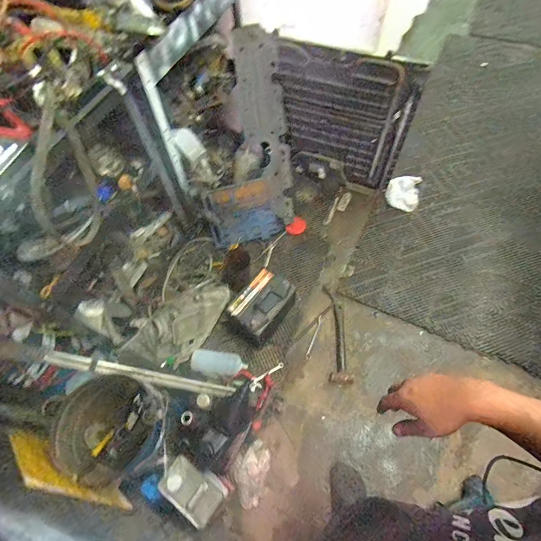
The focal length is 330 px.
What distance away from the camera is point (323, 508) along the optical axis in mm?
1165

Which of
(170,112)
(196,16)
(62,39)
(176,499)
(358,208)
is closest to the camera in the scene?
(62,39)

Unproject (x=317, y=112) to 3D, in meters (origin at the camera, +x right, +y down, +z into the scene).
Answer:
(0.218, -0.734, 1.530)

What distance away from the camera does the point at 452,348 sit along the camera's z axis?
138.9 cm

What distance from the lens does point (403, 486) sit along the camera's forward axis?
3.809ft

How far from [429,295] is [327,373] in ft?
1.914

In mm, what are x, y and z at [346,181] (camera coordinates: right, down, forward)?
(413, -483, 1797)

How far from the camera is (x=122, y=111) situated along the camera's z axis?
103.2 centimetres

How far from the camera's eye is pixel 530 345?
1.305 metres

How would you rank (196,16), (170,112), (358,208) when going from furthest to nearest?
(358,208)
(170,112)
(196,16)

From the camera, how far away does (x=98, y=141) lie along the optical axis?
108.3cm

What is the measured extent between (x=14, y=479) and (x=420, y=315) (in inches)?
57.21

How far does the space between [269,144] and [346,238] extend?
61.8 cm

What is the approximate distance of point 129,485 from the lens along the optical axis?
1082 millimetres

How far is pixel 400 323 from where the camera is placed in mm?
1453

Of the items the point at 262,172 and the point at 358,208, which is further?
the point at 358,208

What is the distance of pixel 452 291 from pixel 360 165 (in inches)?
29.42

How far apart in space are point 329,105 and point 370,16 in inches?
13.32

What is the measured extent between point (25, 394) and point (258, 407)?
813 mm

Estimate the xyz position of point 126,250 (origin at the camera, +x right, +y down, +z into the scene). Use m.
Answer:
(-0.600, -0.082, 1.380)

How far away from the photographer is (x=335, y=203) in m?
1.904

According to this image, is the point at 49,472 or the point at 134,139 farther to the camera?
the point at 134,139

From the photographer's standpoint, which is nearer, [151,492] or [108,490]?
[108,490]
